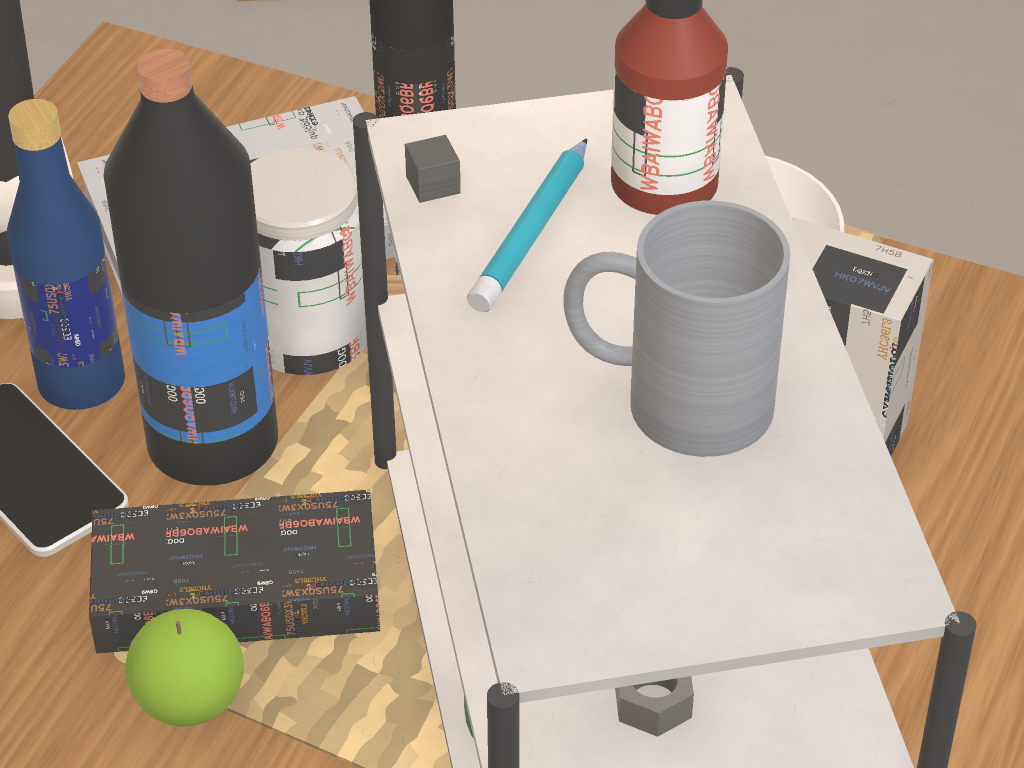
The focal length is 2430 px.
1. I'd like the distance from the camera to the bottle at <61, 269>.
1) 1.6 metres
2) 0.8 metres
1) 1.6 metres
2. Work out how far the jar at <310, 259> is from the camera's viewpoint.
1) 0.8 metres
2) 1.6 metres
2) 1.6 metres
3. Less than 2 metres from the camera: is that where point <255, 343> is?
1) No
2) Yes
2) Yes
